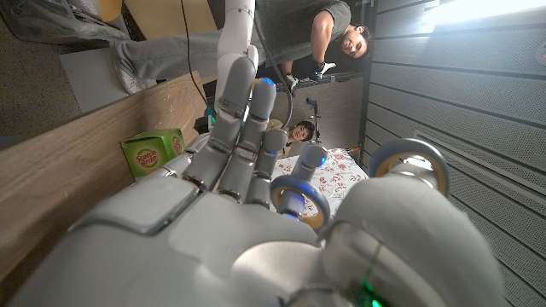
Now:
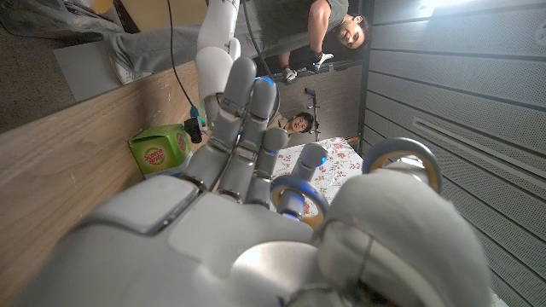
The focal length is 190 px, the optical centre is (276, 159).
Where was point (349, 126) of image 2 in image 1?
[350, 137]
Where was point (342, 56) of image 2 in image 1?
[344, 67]
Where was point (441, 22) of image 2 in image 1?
[442, 38]
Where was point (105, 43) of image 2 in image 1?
[110, 50]
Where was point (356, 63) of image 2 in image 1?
[357, 75]
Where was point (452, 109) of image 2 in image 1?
[453, 124]
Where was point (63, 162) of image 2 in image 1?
[57, 181]
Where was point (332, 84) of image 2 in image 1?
[333, 95]
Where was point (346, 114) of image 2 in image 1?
[347, 125]
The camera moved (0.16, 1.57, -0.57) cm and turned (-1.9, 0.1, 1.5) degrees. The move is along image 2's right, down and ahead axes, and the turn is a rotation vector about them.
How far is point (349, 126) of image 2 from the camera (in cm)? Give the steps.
Same point in image 1: (350, 137)
Lens distortion: small
Without the rotation = (350, 137) rotated by (1.9, -0.1, -1.5) degrees = (349, 129)
Parallax in y = 129 - 126 = 3 px, too small to triangulate
Depth ≈ 249.5 cm
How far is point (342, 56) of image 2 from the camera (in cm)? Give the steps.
Same point in image 1: (344, 67)
Lens distortion: small, but non-square pixels can throw off triangulation
Depth ≈ 206.7 cm
